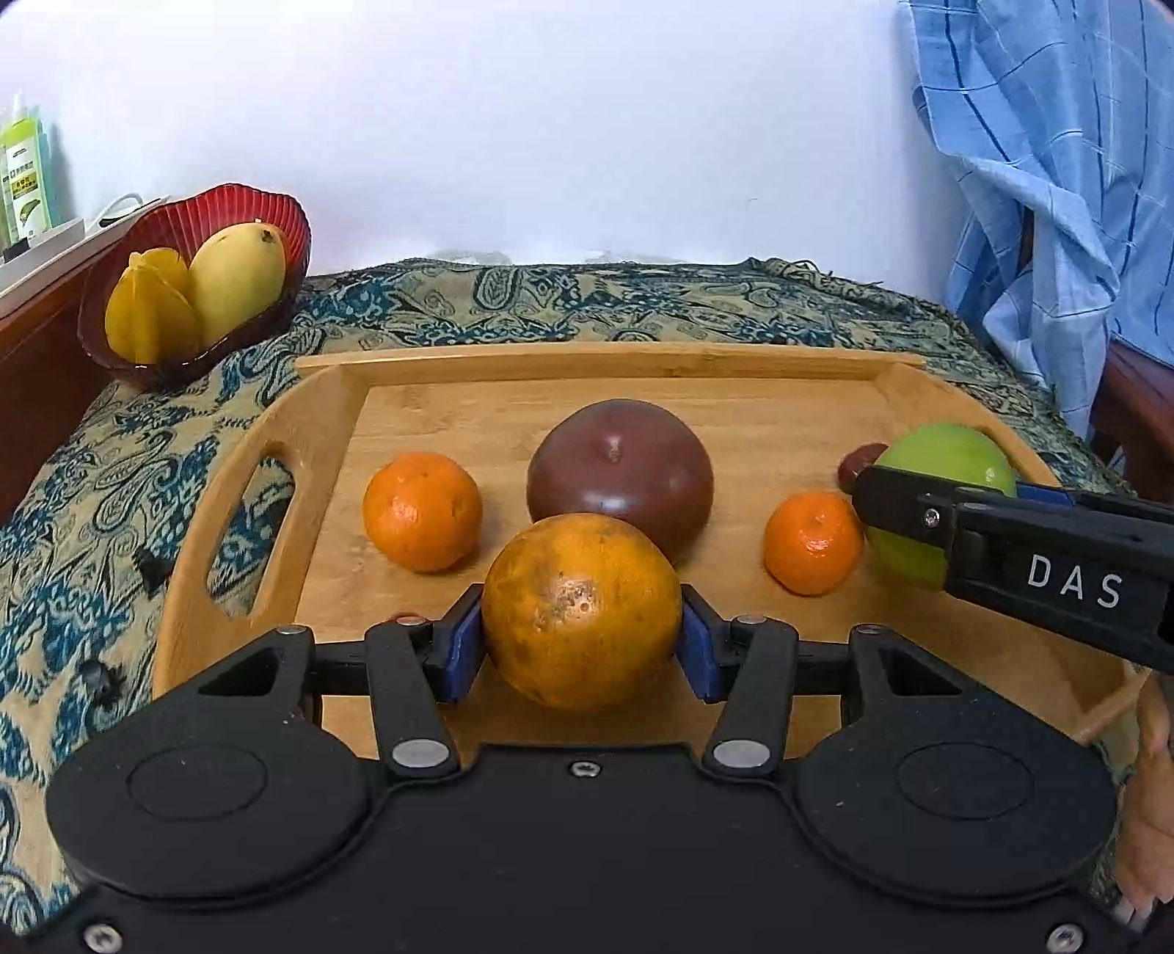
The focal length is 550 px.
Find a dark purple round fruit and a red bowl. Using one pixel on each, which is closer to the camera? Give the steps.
Dark purple round fruit: pixel (621, 459), depth ~ 16.7 cm
Red bowl: pixel (181, 227), depth ~ 37.6 cm
Compare the depths: 16.7 < 37.6
Answer: dark purple round fruit
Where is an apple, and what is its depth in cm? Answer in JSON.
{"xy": [952, 452], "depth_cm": 15.1}
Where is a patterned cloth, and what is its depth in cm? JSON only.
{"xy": [124, 485], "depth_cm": 22.5}
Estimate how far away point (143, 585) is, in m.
0.177
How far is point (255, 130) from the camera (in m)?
0.439
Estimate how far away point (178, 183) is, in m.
0.450
